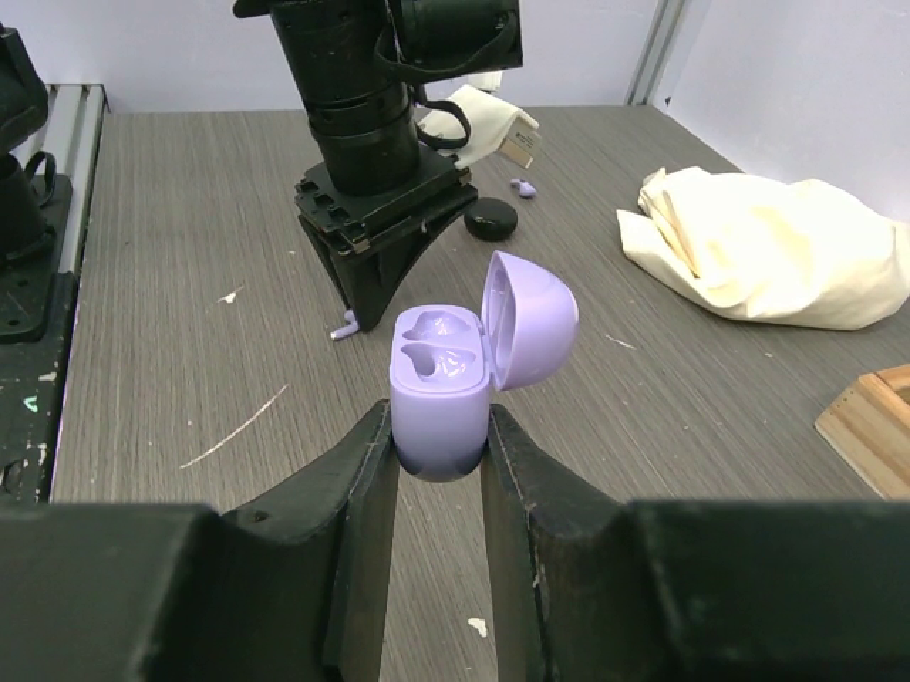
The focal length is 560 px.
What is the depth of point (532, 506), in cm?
7.9
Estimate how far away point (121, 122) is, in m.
0.569
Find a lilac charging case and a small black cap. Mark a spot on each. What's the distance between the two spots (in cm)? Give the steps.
Lilac charging case: pixel (450, 354), depth: about 11.9 cm
Small black cap: pixel (491, 219), depth: about 48.8 cm
Gap in the image plane: about 11.9 cm
Depth gap = 48.8 - 11.9 = 36.9 cm
Total distance = sqrt(gap in the image plane^2 + depth gap^2) = sqrt(11.9^2 + 36.9^2) = 38.8 cm
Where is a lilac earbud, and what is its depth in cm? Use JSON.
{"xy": [526, 191], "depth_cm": 55.4}
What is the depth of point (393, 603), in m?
0.268
